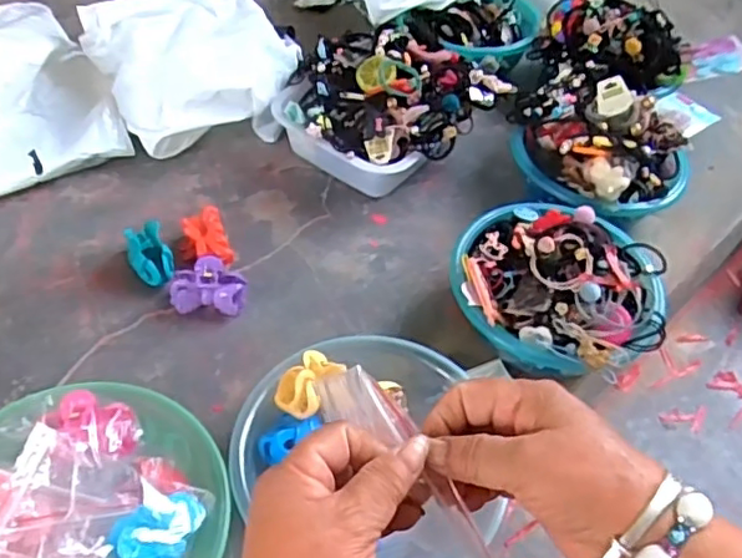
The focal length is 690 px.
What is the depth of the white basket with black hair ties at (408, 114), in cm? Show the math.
Edge pixels: (306, 58), (449, 155)
Real span ≈ 23.1 cm
Apparent span = √((449 - 306)² + (155 - 58)²) = 173 px
Distance from the camera = focal length · real span / apparent span = 690 · 23.1 / 173 = 92.1 cm
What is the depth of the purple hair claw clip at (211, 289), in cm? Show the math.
Edge pixels: (168, 285), (246, 285)
Real span ≈ 8.6 cm
Apparent span = 246 - 168 = 78 px
Distance from the camera = focal length · real span / apparent span = 690 · 8.6 / 78 = 76.1 cm
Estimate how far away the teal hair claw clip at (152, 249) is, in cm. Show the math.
Edge pixels: (143, 224), (165, 284)
Real span ≈ 7.1 cm
Apparent span = √((165 - 143)² + (284 - 224)²) = 64 px
Distance from the camera = focal length · real span / apparent span = 690 · 7.1 / 64 = 76.5 cm
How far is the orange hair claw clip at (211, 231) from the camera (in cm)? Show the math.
Edge pixels: (205, 205), (227, 266)
Real span ≈ 7.5 cm
Apparent span = √((227 - 205)² + (266 - 205)²) = 65 px
Distance from the camera = focal length · real span / apparent span = 690 · 7.5 / 65 = 79.6 cm
